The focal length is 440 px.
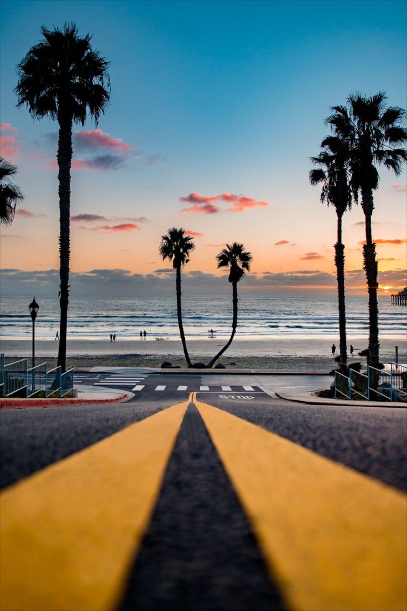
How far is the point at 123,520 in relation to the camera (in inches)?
79.3

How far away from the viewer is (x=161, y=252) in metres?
42.0

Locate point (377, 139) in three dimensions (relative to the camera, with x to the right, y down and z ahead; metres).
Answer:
(9.08, -8.67, 23.19)

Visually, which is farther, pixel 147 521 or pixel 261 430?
pixel 261 430

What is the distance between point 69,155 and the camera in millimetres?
20781

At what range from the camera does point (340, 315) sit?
27891 millimetres

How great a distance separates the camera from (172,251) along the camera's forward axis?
41.6m

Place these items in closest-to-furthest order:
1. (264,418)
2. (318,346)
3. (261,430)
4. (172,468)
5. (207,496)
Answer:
(207,496) < (172,468) < (261,430) < (264,418) < (318,346)

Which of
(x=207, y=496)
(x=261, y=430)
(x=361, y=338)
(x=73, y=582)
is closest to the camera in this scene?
(x=73, y=582)

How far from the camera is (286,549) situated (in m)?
1.75

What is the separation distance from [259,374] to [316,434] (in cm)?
2779

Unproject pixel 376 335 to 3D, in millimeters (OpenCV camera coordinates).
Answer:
(8573, 1463, 21969)

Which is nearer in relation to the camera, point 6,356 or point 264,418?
point 264,418

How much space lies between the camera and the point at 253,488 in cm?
246

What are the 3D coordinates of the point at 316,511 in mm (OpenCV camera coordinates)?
(547, 1001, 2158)

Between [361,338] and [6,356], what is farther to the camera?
[361,338]

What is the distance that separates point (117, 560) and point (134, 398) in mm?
20183

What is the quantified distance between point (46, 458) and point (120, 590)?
180cm

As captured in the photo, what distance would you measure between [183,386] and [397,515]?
24062 millimetres

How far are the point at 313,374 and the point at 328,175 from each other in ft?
44.6

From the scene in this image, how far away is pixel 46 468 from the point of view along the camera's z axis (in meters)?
2.80

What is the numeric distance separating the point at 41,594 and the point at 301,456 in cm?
213

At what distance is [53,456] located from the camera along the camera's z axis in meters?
3.13
